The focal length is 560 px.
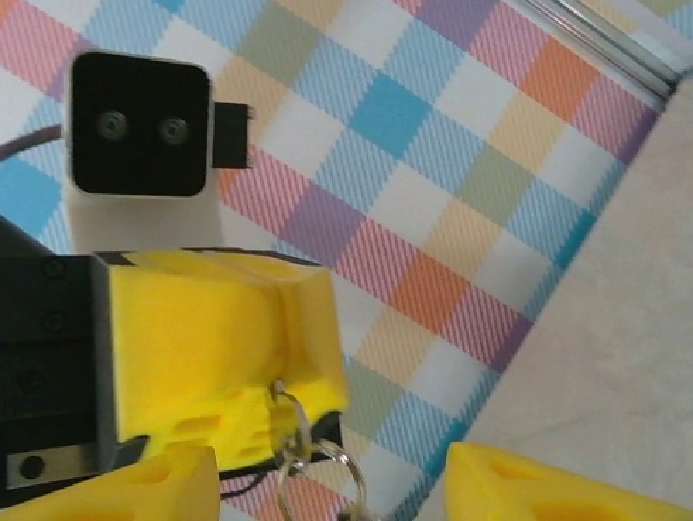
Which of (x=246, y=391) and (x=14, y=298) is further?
(x=14, y=298)

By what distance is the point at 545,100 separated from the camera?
783 millimetres

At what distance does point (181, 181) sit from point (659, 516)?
0.151 meters

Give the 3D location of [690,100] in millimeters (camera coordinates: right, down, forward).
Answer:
(416, -193, 685)

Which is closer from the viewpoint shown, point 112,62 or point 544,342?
point 112,62

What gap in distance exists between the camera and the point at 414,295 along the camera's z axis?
0.768 m

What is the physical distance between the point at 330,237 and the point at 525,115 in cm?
32.1

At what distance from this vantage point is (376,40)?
0.743m

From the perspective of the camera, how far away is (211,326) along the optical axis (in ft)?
0.324

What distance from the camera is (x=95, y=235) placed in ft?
0.570

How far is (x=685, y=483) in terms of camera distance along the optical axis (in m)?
0.410

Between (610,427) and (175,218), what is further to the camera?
(610,427)

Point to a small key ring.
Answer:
(294,438)

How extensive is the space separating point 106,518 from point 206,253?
0.083 m

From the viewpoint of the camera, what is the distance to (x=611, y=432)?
0.499 metres

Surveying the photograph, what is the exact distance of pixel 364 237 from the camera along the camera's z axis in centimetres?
75.4

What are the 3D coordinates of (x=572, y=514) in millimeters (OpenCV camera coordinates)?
(29, 33, 72)

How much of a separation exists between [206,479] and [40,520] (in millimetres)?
25
